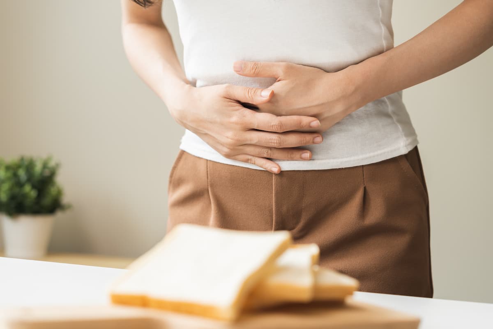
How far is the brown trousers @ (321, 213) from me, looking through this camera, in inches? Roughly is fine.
41 in
